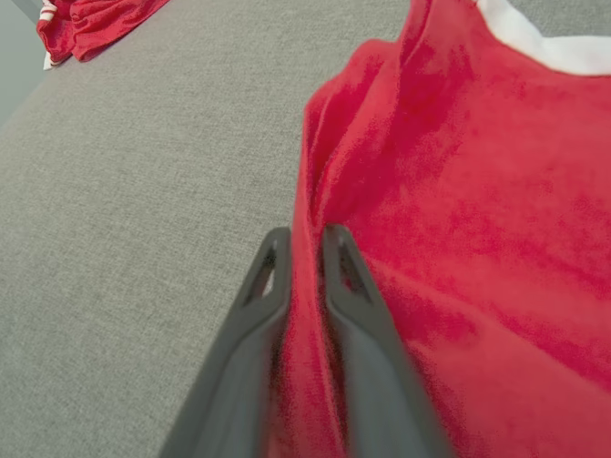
Work out how far pixel (441,164) is from the camera's viewpoint. Give it in cm.
15.0 centimeters, roughly.
Give the depth of pixel (131,45) relative to the camera. Give it in cm.
Roughly 39.9 centimeters from the viewpoint.
Straight-line distance, pixel (237,252) to pixel (441,164)? Give it in cm.
It's about 10.1 centimeters.
Is pixel (48,314) nearer to the camera than pixel (237,252), or the other way round?
Pixel (237,252) is nearer the lens.
is pixel (114,356) behind pixel (473,138) depth-wise
yes
